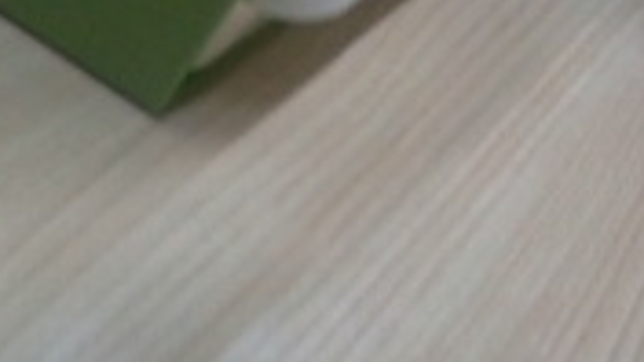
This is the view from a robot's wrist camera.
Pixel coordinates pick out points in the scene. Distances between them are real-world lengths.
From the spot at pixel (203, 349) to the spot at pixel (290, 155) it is 0.062 meters.
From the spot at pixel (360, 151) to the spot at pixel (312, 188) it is 0.019 meters.
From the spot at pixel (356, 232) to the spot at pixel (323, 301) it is 0.022 meters.
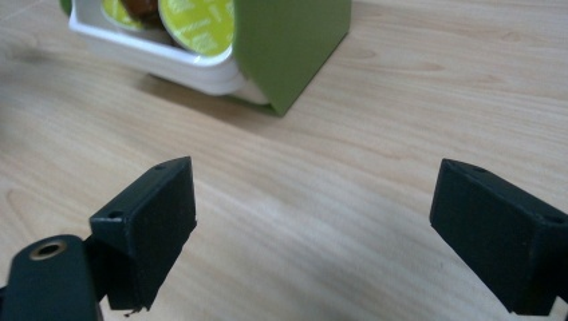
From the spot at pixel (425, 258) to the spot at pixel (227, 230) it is 0.096 meters.
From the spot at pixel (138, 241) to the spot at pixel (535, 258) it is 0.084 meters.
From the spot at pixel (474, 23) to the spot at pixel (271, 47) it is 0.198 meters.
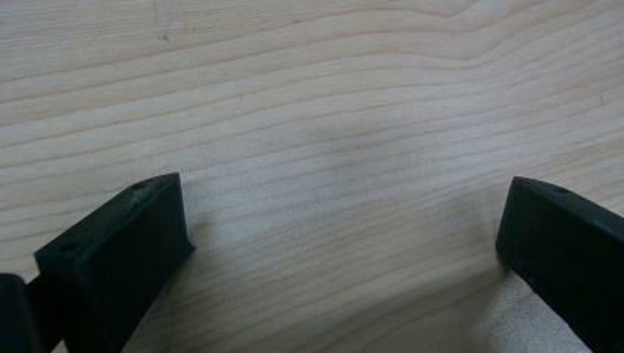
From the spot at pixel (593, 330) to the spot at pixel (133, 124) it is 0.138 meters.
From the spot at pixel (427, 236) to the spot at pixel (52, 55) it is 0.157 meters.
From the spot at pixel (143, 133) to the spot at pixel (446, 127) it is 0.107 meters.
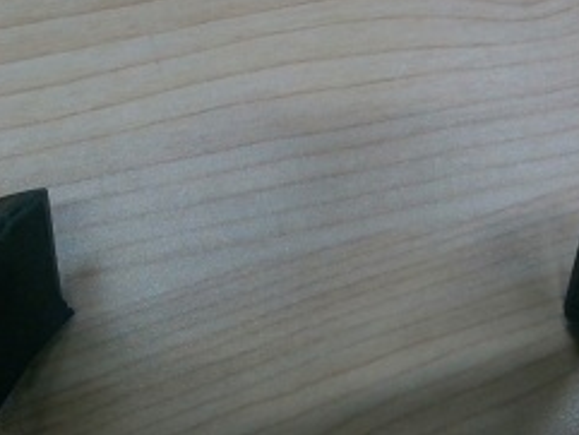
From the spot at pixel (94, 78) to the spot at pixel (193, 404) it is 0.073 meters.
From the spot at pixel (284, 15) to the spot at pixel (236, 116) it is 0.031 meters.
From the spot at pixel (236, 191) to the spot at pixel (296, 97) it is 0.026 meters.
